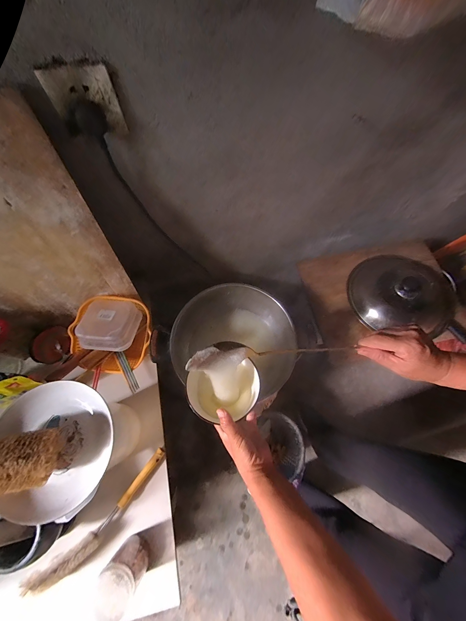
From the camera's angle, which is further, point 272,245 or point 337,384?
point 337,384

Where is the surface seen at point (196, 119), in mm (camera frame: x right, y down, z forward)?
(-60, -309, 390)

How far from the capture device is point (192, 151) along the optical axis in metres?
0.434

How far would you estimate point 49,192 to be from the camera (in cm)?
40.6

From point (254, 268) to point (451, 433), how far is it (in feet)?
4.018

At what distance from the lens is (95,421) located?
16.47 inches

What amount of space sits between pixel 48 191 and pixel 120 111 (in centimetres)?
17.9

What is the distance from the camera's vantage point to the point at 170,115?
1.231ft

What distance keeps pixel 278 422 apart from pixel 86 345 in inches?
32.54

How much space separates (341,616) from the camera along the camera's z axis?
252mm

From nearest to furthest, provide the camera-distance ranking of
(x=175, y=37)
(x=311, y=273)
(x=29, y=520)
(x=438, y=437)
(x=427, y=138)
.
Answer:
1. (x=175, y=37)
2. (x=29, y=520)
3. (x=427, y=138)
4. (x=311, y=273)
5. (x=438, y=437)

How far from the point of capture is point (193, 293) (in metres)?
0.870

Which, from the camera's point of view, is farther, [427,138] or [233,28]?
[427,138]

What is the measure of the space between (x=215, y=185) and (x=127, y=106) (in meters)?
0.201

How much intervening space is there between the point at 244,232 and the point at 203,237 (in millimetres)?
123

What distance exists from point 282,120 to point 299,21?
13.7cm

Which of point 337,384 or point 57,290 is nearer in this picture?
point 57,290

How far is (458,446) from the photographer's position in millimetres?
1124

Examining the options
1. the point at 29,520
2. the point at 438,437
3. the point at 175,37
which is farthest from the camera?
the point at 438,437

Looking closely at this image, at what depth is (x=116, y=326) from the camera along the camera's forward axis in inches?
23.11

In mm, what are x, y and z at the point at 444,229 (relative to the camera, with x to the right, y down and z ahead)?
(824, -313, 934)

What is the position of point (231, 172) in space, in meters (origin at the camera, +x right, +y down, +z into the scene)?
(-0.002, -0.283, 0.491)

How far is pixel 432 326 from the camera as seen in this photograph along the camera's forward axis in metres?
0.702
